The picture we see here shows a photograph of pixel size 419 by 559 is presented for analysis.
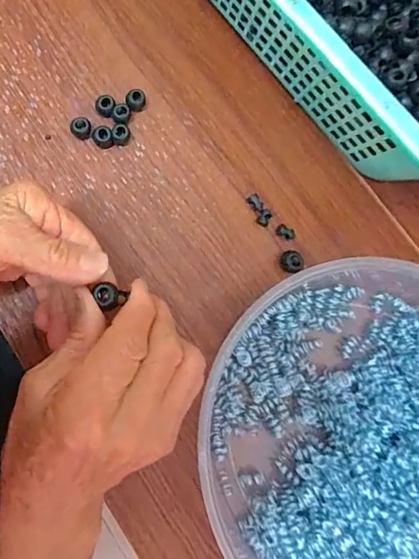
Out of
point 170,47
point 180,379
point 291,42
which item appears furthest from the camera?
point 170,47

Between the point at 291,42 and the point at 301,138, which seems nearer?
the point at 291,42

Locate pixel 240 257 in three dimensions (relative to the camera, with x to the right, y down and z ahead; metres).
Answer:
(0.017, -0.023, 0.349)

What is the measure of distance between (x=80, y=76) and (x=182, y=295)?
186 millimetres

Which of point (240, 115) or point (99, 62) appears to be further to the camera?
point (240, 115)

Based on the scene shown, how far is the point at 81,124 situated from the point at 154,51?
0.092 m

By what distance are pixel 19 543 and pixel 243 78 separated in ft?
1.108

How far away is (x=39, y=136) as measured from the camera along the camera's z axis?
300mm

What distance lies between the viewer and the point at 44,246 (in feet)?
0.706

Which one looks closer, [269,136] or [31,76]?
[31,76]

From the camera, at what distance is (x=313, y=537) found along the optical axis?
0.328m

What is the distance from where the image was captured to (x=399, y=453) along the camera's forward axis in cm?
33.8

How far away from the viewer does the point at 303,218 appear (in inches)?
14.24

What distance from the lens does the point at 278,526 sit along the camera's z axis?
331 millimetres

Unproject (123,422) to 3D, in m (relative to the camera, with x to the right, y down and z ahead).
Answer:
(-0.041, 0.058, 0.203)

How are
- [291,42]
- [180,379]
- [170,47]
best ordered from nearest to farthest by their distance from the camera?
[180,379], [291,42], [170,47]

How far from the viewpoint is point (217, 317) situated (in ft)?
1.111

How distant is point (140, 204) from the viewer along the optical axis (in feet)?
1.079

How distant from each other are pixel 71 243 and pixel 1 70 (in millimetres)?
176

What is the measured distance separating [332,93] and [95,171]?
0.564 ft

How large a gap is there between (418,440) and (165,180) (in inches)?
8.92

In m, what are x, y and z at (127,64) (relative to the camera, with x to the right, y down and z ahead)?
(-0.066, -0.176, 0.325)

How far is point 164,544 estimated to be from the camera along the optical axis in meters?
0.325
